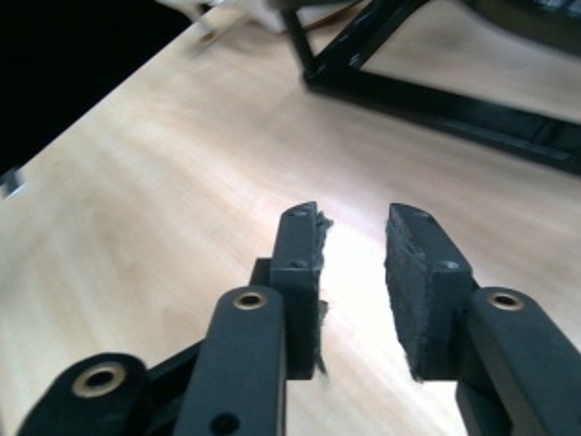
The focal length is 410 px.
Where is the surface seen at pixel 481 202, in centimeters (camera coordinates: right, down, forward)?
(11.0, -0.9, 22.5)

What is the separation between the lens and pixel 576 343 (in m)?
0.169

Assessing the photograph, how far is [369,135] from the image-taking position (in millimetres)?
289

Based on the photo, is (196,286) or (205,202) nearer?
(196,286)

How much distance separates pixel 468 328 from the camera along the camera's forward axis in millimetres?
70

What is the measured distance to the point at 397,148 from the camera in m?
0.272

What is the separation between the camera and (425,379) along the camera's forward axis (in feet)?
0.262

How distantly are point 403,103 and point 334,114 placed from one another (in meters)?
0.058

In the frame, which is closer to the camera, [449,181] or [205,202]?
[449,181]

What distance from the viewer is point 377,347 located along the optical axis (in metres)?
0.205

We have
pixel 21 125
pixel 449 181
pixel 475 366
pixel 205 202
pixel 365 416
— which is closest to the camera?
pixel 475 366

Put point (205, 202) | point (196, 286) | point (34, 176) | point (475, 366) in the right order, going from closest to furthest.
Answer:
point (475, 366), point (196, 286), point (205, 202), point (34, 176)

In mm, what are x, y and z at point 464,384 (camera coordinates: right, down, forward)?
(32, 31, 72)

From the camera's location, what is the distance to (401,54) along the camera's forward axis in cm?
32.4

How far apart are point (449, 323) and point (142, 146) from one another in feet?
1.253

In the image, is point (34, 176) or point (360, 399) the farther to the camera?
point (34, 176)

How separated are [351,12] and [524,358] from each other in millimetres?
402

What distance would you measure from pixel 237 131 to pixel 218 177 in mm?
51

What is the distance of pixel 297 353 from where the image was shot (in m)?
0.081

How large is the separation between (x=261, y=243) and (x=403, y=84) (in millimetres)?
153

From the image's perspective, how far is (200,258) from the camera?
0.290 metres

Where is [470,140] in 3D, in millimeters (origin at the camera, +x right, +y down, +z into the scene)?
(114, -49, 248)

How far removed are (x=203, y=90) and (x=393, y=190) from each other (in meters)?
0.249
